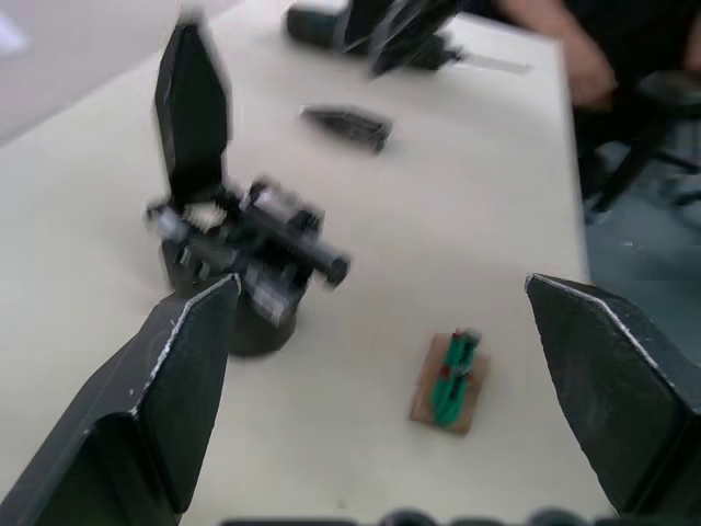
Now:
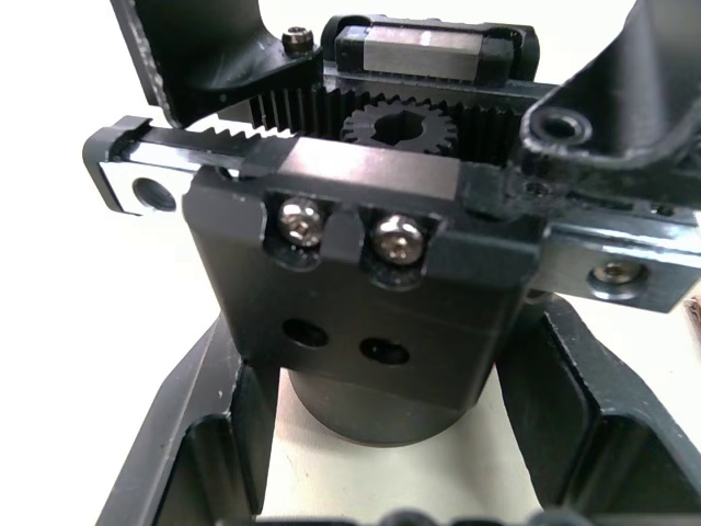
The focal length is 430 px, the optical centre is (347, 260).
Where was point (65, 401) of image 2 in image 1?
[113, 339]
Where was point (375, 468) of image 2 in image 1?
[237, 389]
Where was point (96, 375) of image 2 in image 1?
[128, 331]
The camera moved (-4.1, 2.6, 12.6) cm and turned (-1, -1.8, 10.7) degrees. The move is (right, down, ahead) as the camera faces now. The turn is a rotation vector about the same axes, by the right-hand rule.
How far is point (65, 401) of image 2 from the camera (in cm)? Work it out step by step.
In image 1: (113, 339)
Lens distortion: small
Corrected for the turn = (113, 339) rotated by (1, 1.8, -10.7) degrees = (149, 370)
Parallax in x = 149 - 65 = 84 px
Pixels from centre = 149 - 347 = -198 px
Depth = (focal length * move right - pixels from centre * move ahead) / parallax = (430 * (-4.1) - (-198) * 12.6) / 84 = (-1763 - (-2494.8)) / 84 = 731.8 / 84 = 8.7 cm
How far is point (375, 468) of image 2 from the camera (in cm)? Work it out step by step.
In image 1: (237, 389)
Lens distortion: small
Corrected for the turn = (237, 389) rotated by (1, 1.8, -10.7) degrees = (277, 397)
Parallax in x = 277 - 375 = -98 px
Pixels from centre = 277 - 347 = -70 px
Depth = (focal length * move right - pixels from centre * move ahead) / parallax = (430 * (-4.1) - (-70) * 12.6) / (-98) = (-1763 - (-882)) / (-98) = -881 / (-98) = 9.0 cm
